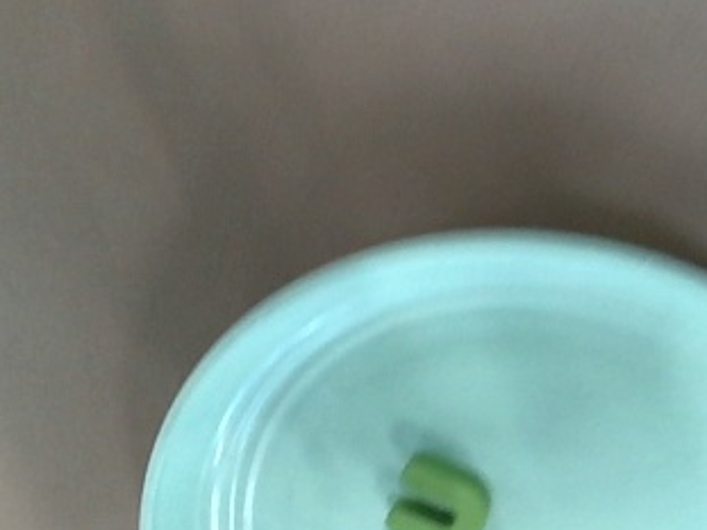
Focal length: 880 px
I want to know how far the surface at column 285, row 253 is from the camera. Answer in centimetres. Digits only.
22.8

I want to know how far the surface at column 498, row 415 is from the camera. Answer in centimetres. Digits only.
21.3

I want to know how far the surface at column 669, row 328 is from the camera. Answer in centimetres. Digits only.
18.9

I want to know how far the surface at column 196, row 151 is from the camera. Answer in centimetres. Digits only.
22.9

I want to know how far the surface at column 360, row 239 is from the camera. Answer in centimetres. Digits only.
22.1

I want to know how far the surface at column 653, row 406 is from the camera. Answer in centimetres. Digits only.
20.1

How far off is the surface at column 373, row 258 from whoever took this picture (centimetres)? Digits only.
18.9

